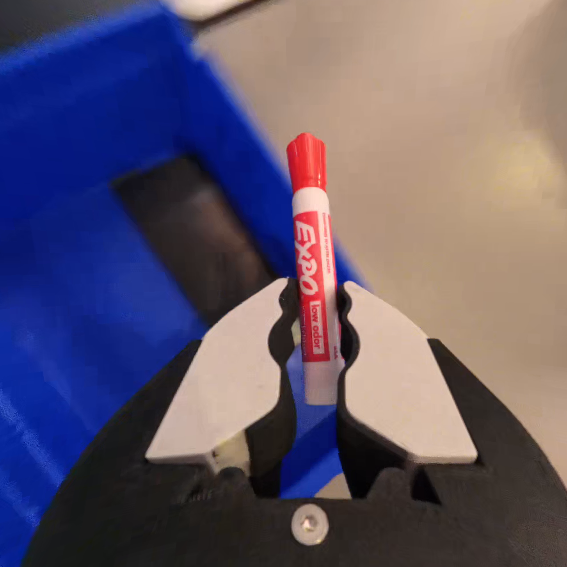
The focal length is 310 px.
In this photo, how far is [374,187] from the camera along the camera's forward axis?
0.296 meters

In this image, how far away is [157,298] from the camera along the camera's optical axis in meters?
0.262

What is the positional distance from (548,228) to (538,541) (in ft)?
1.215

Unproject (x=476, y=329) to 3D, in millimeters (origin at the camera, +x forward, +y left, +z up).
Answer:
(284, -189, -46)

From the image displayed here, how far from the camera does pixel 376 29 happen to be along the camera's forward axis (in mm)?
319

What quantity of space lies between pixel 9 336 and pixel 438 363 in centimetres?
28.4

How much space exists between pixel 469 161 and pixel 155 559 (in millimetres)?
374

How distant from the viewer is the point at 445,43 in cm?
32.6

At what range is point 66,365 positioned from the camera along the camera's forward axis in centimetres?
24.8

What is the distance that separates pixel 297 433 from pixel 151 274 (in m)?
0.176

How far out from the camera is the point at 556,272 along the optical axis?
0.301 m

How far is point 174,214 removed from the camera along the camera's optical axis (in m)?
0.273

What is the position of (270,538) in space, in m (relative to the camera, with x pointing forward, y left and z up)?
(0.045, 0.002, -0.039)

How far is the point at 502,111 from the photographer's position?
32.2 centimetres

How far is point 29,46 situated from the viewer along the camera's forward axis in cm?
28.4

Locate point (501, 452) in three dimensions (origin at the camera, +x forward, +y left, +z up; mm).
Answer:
(57, -45, -35)

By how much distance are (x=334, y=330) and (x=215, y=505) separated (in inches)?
3.43
